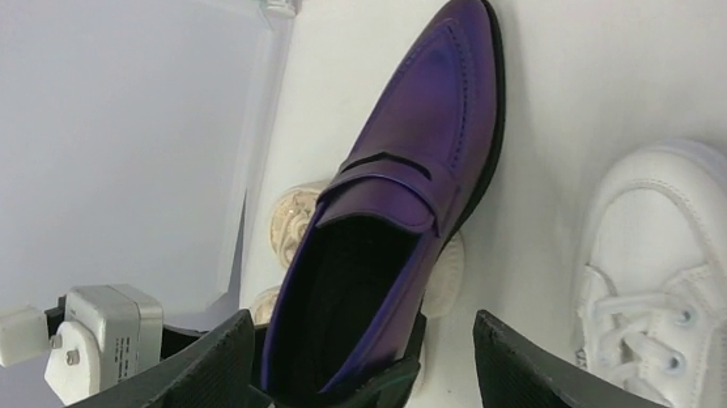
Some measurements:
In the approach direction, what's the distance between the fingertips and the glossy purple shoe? Looks like 0.135 m.
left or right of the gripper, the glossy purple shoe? Right!
